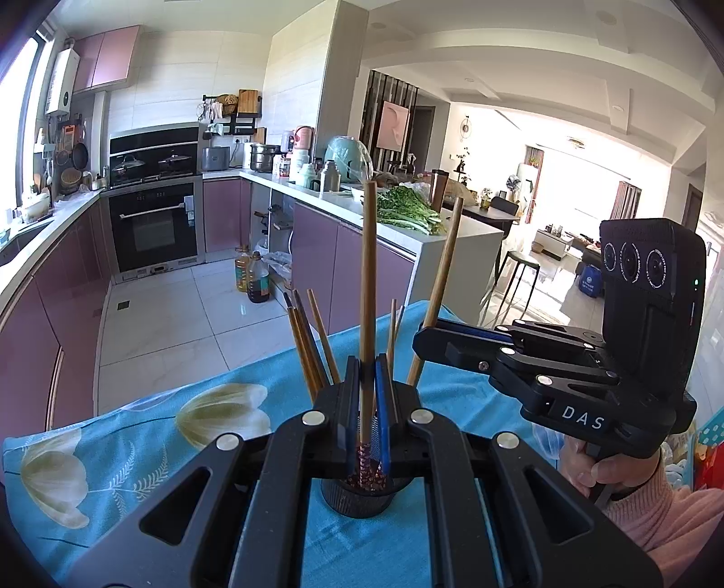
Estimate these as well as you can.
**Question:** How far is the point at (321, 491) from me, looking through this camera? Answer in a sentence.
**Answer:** It's 0.25 meters away.

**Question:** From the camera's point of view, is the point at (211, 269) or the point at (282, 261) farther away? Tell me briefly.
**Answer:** The point at (211, 269), I'd say.

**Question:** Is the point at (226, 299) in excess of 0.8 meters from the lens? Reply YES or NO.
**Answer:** YES

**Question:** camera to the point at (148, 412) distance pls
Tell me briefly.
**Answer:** 0.26 meters.

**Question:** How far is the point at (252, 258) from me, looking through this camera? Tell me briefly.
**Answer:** 1.71 meters or so.

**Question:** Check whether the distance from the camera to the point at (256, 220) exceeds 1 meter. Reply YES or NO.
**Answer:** YES

